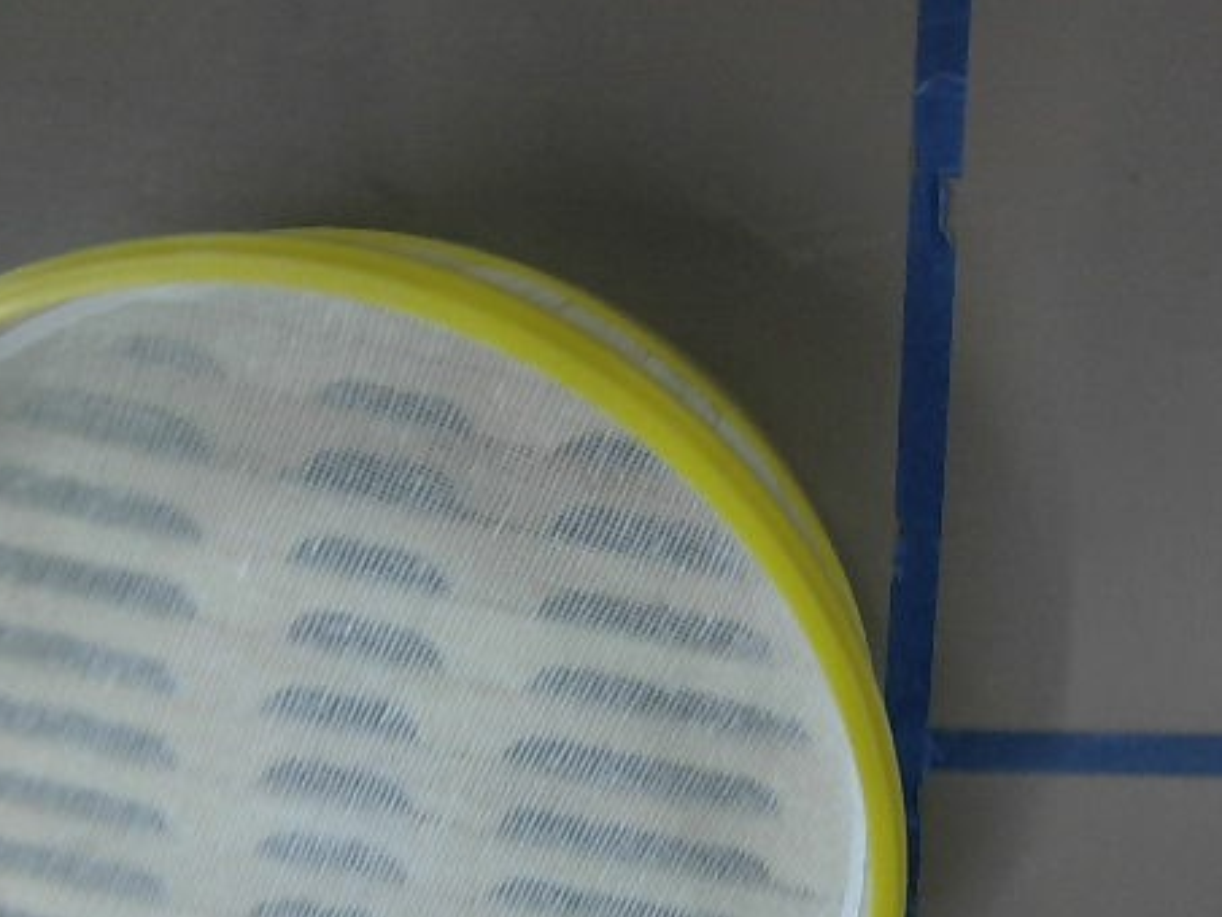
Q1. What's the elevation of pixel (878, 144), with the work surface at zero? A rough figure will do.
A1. Its height is 0 millimetres.

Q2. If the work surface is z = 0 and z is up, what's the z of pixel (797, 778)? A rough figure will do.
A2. It's 31 millimetres up.

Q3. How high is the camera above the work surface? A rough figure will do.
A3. The camera is at 260 millimetres.

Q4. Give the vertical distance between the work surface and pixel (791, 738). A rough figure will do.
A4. It's 31 millimetres up.

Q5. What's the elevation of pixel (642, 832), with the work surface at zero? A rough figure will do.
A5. It's 26 millimetres up.

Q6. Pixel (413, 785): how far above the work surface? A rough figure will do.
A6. It's 24 millimetres up.

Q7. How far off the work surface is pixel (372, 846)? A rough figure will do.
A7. Its height is 25 millimetres.

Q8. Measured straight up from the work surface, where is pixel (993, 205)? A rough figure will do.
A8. It's 0 millimetres up.

